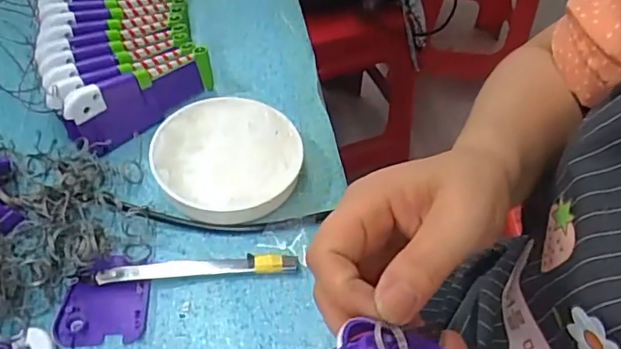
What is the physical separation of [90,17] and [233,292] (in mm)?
253

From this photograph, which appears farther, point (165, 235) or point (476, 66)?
point (476, 66)

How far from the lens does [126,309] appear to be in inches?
13.27

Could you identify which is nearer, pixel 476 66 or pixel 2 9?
pixel 2 9

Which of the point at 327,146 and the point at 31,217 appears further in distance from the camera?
the point at 327,146

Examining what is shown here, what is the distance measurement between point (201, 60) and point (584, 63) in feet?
0.923

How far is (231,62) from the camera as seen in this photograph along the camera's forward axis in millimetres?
484

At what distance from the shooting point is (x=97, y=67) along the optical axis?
15.80 inches

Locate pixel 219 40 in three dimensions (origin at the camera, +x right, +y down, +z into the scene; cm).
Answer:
(-8.4, -12.4, 49.9)

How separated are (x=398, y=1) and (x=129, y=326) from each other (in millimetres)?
768

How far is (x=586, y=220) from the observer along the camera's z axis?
281 millimetres

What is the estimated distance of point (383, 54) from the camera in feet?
3.276

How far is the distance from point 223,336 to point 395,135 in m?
0.916

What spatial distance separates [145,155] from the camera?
41.4 centimetres

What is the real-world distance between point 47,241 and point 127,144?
4.13 inches

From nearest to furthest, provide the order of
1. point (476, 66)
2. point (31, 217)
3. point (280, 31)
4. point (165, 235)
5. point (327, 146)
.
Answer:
point (31, 217) < point (165, 235) < point (327, 146) < point (280, 31) < point (476, 66)

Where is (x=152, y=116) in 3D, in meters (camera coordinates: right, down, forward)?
(-0.125, -0.046, 0.428)

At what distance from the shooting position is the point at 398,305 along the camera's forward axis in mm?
218

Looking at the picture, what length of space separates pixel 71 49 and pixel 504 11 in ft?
4.456

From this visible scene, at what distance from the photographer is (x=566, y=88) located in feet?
1.237

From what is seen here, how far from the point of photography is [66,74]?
0.389 metres

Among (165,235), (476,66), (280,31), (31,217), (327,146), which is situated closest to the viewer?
(31,217)

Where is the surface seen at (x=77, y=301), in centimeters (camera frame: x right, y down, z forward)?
(-14.5, 7.9, 33.7)
